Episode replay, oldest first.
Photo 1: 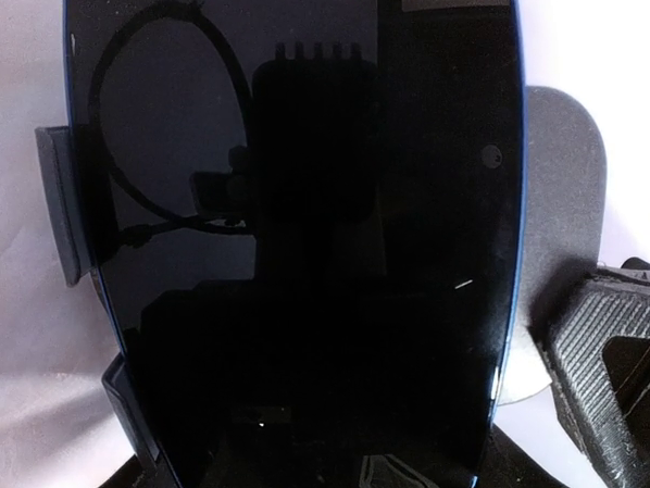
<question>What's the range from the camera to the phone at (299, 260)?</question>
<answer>5.8 cm</answer>
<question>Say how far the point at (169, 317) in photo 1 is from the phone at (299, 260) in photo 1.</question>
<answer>2.5 cm</answer>
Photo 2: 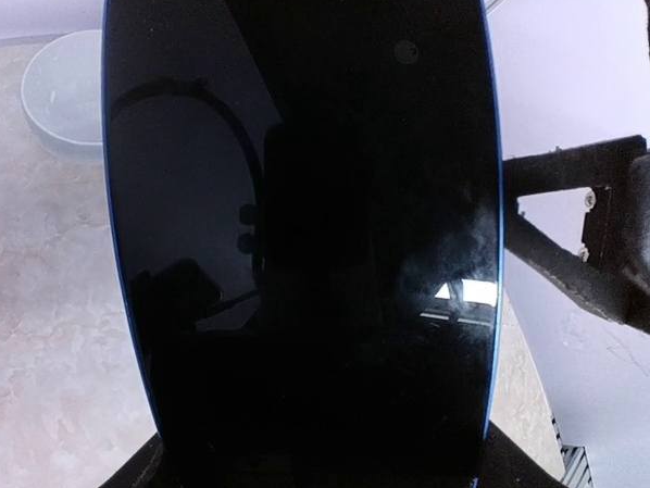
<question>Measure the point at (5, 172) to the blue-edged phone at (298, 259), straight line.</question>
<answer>29.1 cm</answer>
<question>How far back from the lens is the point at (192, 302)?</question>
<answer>6.5 cm</answer>
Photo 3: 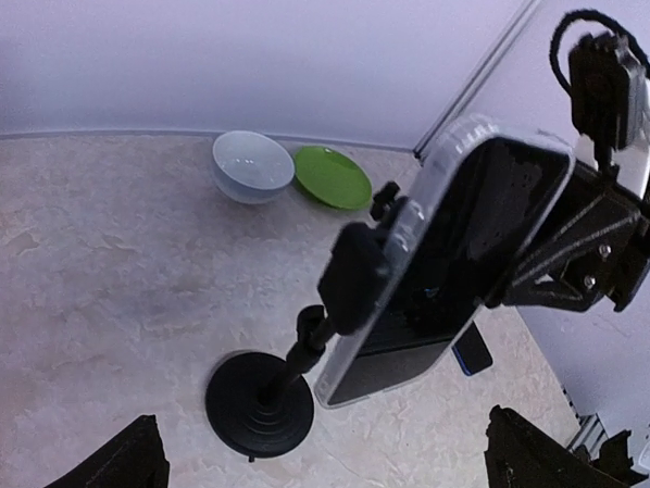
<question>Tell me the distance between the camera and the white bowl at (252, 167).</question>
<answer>53.7 cm</answer>
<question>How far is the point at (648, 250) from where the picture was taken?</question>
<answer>15.3 cm</answer>
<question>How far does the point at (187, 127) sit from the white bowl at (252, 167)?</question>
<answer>16.5 cm</answer>
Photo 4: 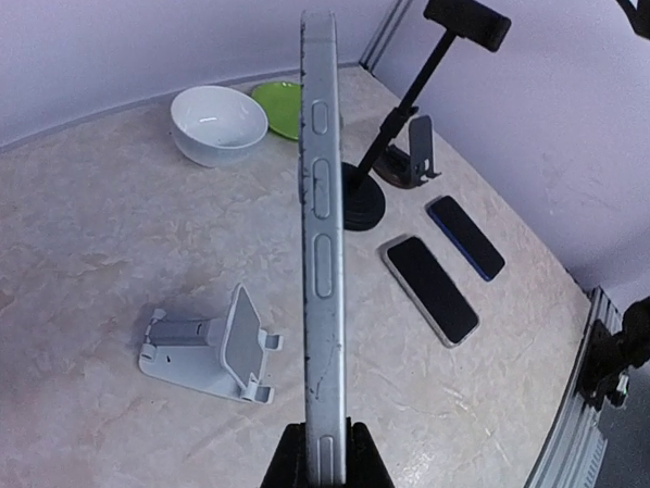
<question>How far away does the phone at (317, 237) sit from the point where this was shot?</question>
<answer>6.8 cm</answer>
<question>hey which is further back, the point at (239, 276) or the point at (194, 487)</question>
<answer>The point at (239, 276)</answer>
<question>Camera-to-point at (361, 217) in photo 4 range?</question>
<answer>48.3 cm</answer>
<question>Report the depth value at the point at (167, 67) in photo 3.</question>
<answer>49.1 cm</answer>
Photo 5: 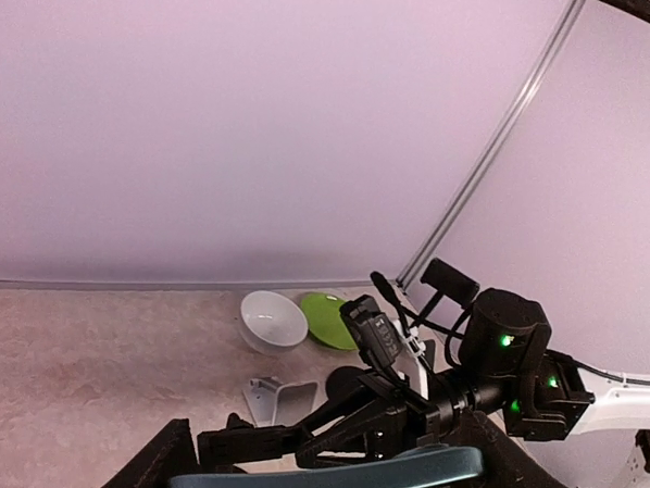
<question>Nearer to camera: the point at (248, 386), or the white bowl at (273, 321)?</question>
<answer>The point at (248, 386)</answer>
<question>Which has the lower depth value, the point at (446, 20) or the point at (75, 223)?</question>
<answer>The point at (75, 223)</answer>
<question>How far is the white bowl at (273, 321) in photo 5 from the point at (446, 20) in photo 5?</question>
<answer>62.2 cm</answer>
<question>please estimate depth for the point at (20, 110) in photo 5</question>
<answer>35.6 cm</answer>
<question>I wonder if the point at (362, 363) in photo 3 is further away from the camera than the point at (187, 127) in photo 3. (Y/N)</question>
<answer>N</answer>
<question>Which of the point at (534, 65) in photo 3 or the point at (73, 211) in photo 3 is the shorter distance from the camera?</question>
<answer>The point at (73, 211) in photo 3</answer>
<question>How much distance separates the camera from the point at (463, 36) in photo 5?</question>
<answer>62.2 cm</answer>
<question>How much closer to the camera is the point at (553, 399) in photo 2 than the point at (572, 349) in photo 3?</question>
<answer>12.5 cm</answer>
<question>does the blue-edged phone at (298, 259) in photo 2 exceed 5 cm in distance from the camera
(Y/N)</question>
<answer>Y</answer>
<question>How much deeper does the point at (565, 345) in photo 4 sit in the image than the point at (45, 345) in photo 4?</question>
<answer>26.7 cm</answer>
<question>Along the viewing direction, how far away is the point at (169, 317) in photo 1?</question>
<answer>6.1 cm</answer>
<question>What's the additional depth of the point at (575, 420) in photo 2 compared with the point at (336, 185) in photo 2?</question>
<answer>44.0 cm</answer>
